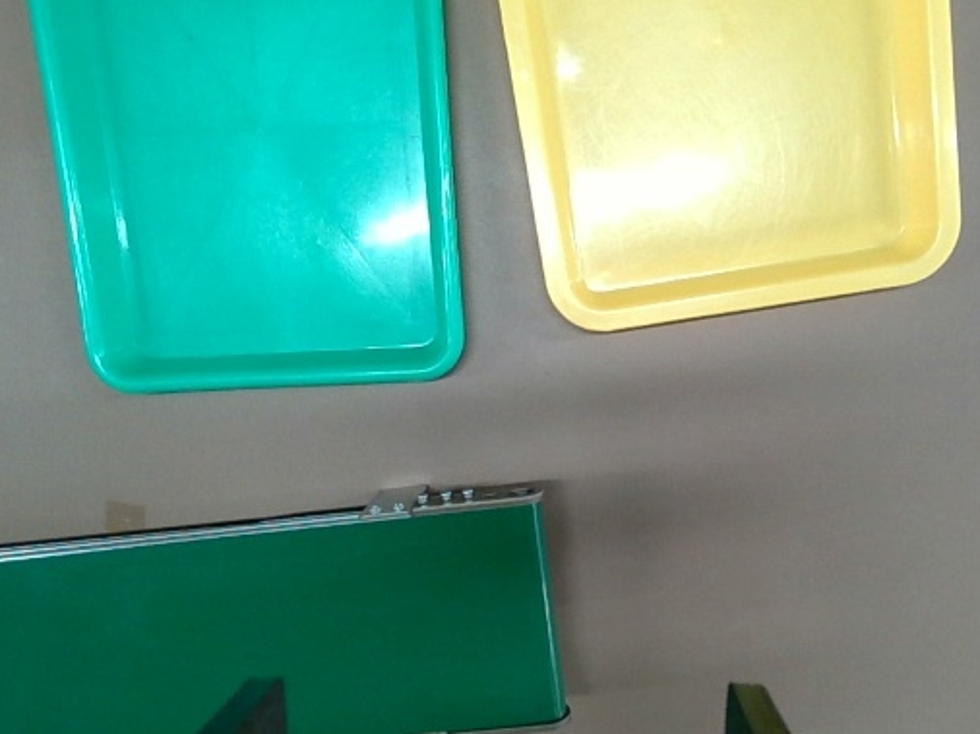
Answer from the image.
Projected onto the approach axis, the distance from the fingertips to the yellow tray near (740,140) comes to 34.9 cm.
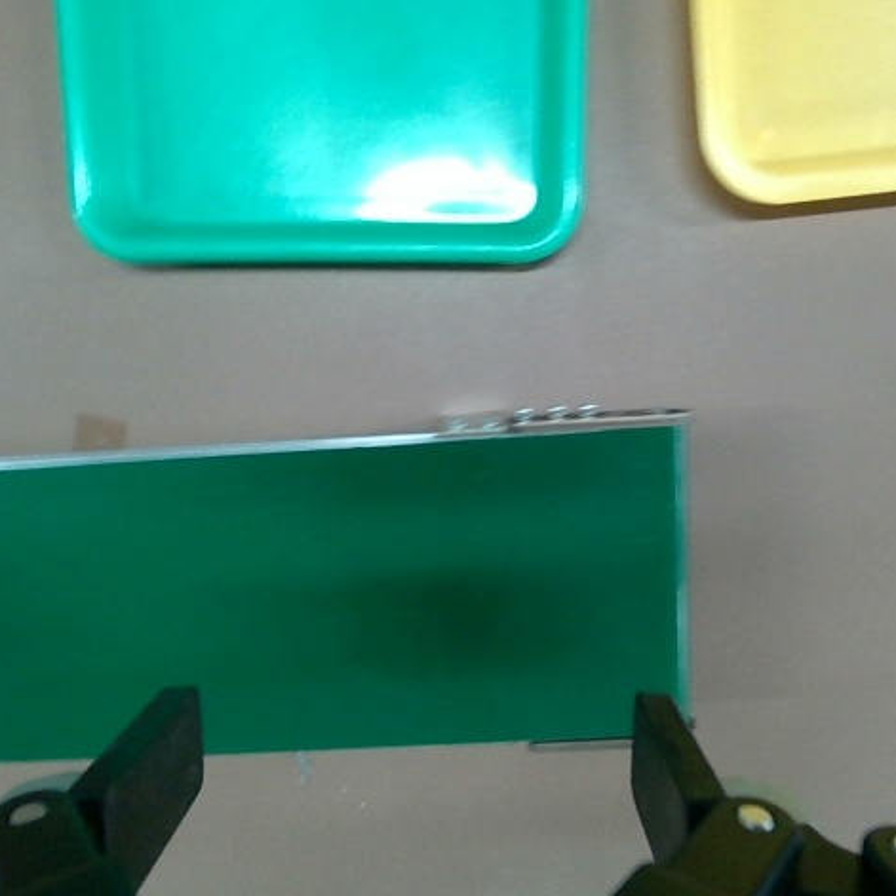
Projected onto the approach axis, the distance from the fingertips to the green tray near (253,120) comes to 23.9 cm.
